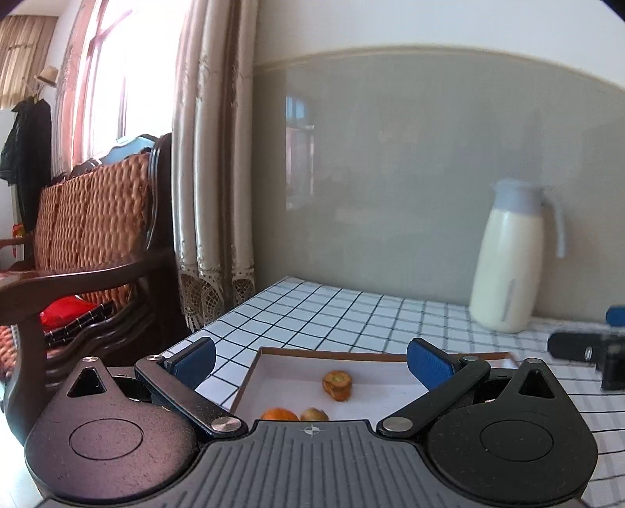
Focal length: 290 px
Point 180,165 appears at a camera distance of 61.1 centimeters.
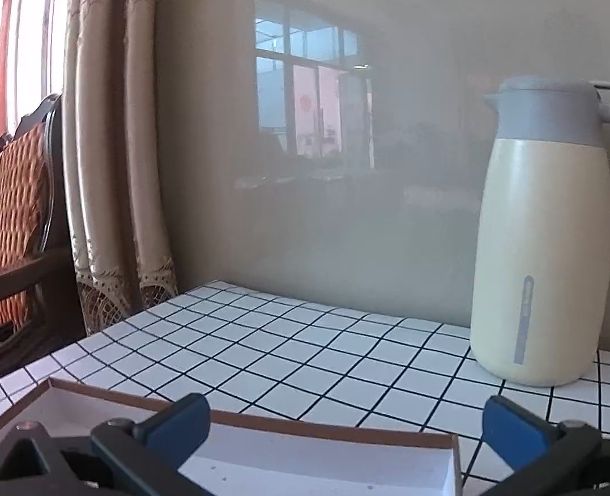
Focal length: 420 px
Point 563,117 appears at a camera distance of 28.5 centimeters.
